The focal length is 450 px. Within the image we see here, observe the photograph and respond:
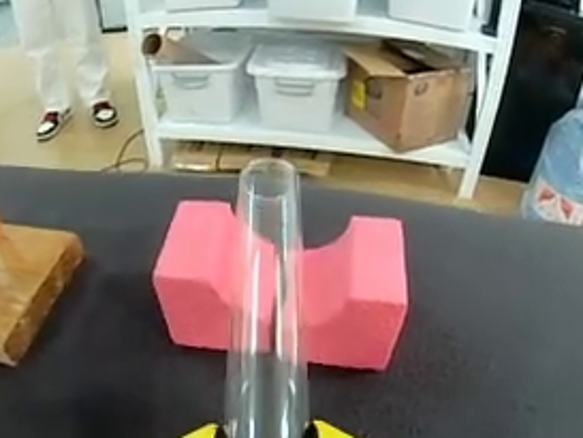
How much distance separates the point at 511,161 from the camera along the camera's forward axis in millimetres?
1568

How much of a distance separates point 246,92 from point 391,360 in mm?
1501

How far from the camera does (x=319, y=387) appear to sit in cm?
15.4

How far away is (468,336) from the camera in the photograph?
0.567ft

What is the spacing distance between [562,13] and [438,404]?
1.533m

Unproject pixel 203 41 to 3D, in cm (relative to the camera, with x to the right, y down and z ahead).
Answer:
(-30.4, -63.6, 149.9)

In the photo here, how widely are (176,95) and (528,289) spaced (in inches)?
57.02

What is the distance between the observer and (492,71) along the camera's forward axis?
1.228m

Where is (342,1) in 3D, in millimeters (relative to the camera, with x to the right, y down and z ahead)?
(138, -584, 1101)

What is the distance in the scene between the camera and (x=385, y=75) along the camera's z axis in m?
1.216

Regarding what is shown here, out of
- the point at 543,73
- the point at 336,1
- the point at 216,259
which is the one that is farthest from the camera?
the point at 543,73

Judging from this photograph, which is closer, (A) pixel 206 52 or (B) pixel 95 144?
(A) pixel 206 52

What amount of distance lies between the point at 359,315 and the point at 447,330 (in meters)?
0.057

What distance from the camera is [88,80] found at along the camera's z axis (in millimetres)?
1853

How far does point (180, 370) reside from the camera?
157 mm

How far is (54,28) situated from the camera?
1648mm

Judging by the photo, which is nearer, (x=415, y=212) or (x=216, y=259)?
(x=216, y=259)
